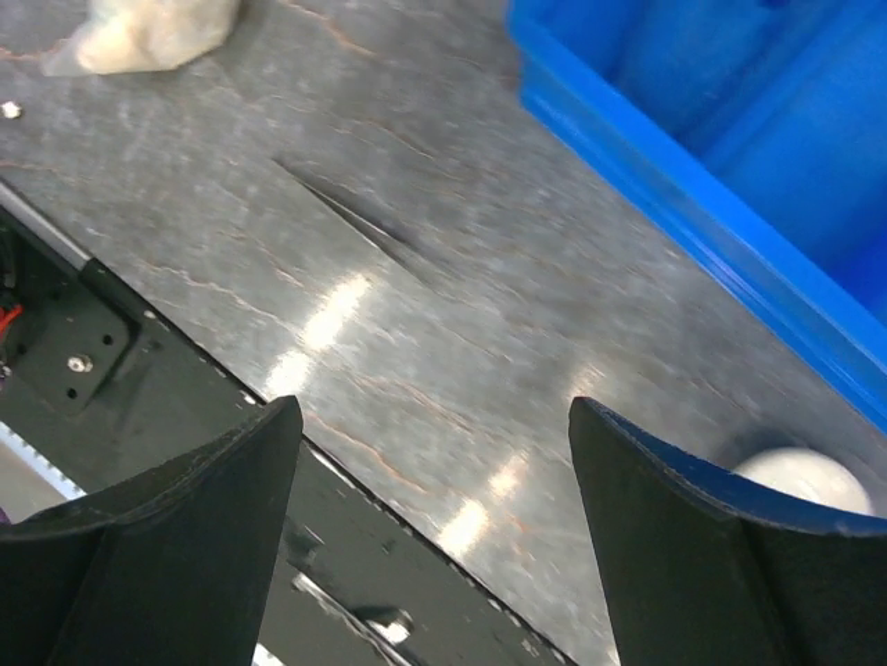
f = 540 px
What depth does the camera see the blue tray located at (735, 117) at? Round it. Around 25cm
Is the blue tray to the gripper's left or to its right? Right
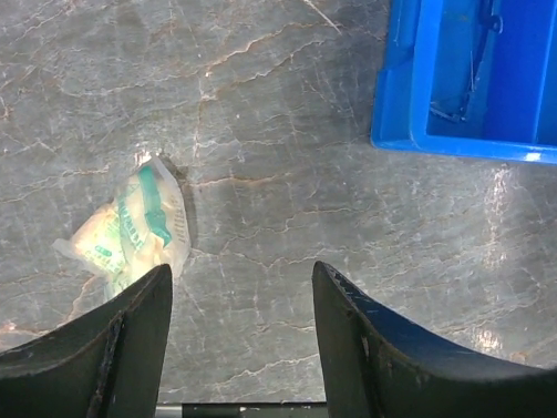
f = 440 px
What depth does the camera see the blue tray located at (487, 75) at? Round it. Around 32cm
Is the blue tray to the gripper's left or to its right? Right
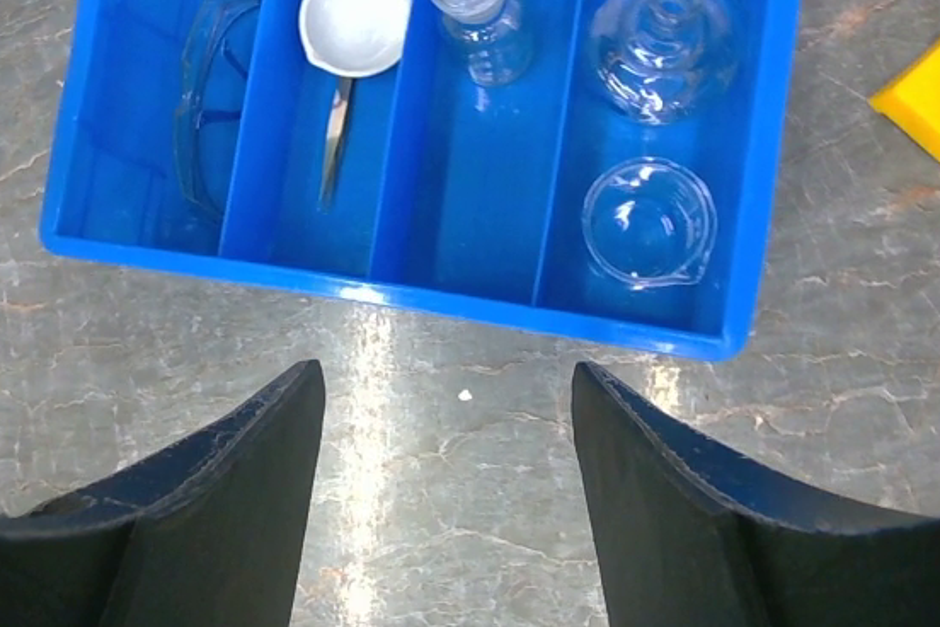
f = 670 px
What depth does the camera see the blue tray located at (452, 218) at? Round it. Around 38cm
